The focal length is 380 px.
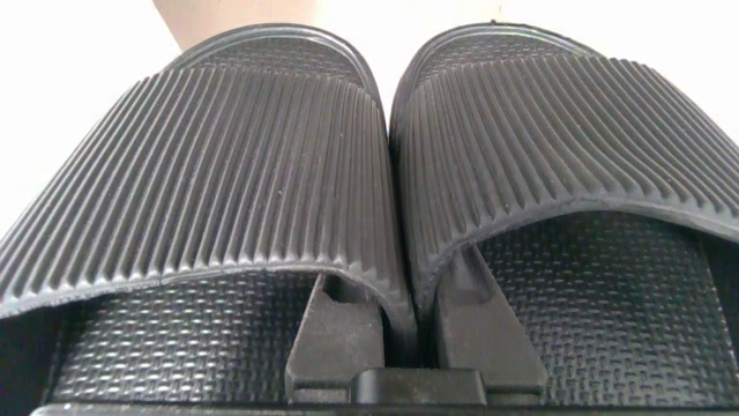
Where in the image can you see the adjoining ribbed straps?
(398, 173)

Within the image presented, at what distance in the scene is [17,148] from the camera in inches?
11.13

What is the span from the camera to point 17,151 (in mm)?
286
